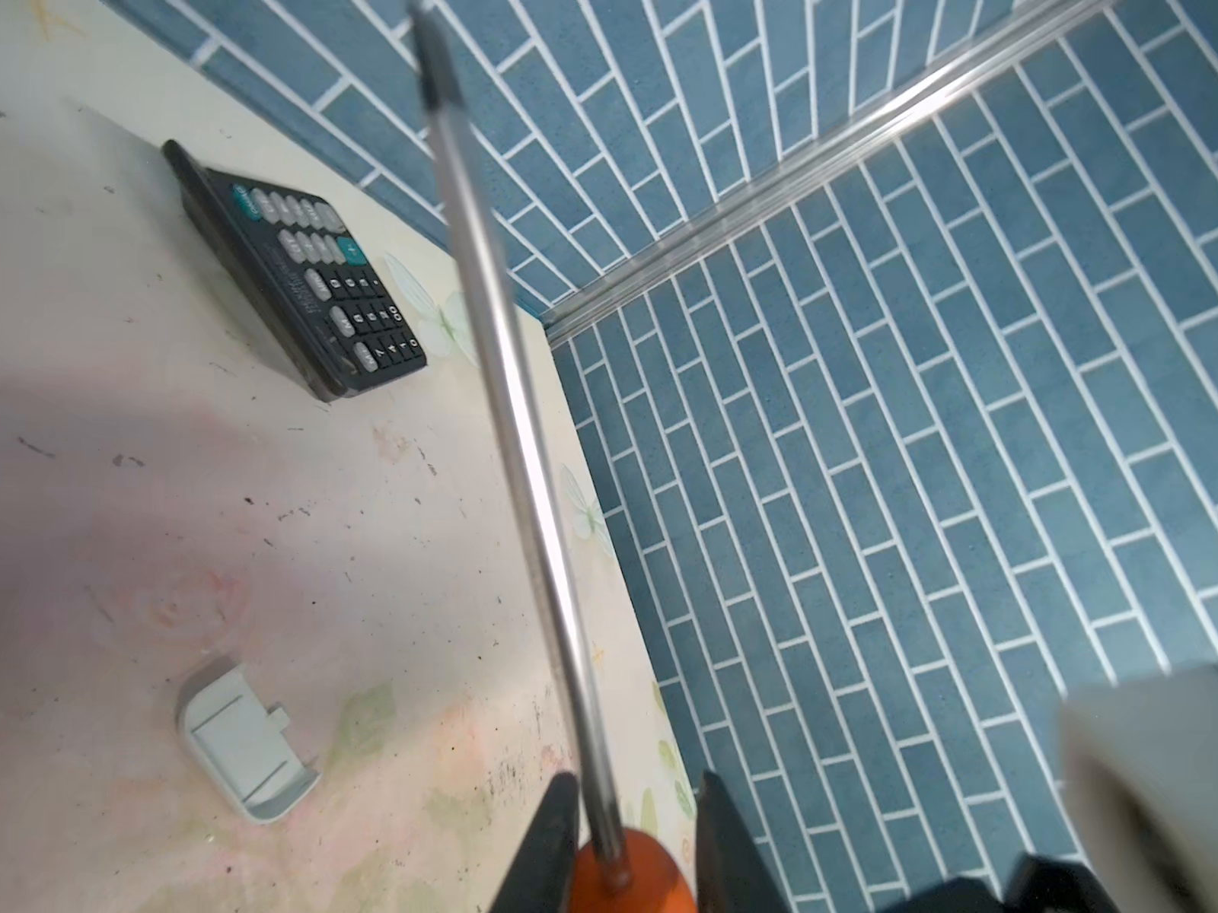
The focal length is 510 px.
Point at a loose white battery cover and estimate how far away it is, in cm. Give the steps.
Position in the image: (247, 742)
Endpoints: (202, 684), (294, 805)
Size in pixels = √((294 - 202)² + (805 - 684)²) = 152 px
Physical size ≈ 5.9 cm
Depth = focal length × physical size / size in pixels = 510 × 5.9 / 152 = 19.8 cm
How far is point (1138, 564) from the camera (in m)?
0.481
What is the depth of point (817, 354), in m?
0.605
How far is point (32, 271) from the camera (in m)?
0.201
